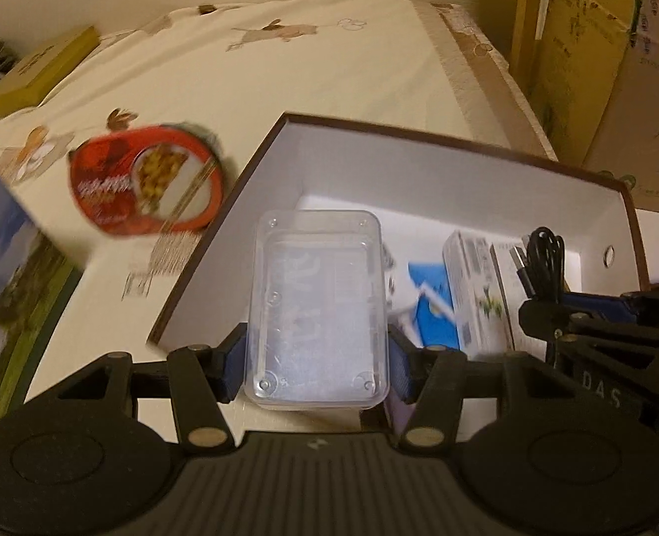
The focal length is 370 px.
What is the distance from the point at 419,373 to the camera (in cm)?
10.6

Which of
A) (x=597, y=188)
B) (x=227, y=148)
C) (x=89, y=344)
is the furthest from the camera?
(x=227, y=148)

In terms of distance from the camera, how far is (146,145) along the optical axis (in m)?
0.342

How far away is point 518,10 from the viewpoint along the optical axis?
0.469 metres

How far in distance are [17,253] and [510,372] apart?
42.3 centimetres

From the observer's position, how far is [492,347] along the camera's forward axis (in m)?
0.277

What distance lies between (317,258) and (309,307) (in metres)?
0.022

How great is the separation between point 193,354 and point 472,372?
77 mm

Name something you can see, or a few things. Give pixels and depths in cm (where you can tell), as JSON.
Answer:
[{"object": "open box", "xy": [207, 268], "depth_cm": 27.0}, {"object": "cloth-covered table", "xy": [328, 58], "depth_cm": 60.8}, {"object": "clear plastic case", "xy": [316, 307]}]

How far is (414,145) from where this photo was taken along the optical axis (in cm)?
31.4

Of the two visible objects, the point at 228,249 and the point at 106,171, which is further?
the point at 106,171

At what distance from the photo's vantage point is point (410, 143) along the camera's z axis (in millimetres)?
314

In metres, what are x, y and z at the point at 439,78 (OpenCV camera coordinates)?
(0.188, -0.315, 0.545)

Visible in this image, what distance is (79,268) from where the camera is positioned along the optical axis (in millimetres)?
386

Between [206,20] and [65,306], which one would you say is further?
[206,20]

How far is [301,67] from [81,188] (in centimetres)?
43.2

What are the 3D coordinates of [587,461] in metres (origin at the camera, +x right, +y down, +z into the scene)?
(0.046, 0.035, 0.047)

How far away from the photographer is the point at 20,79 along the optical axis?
664mm
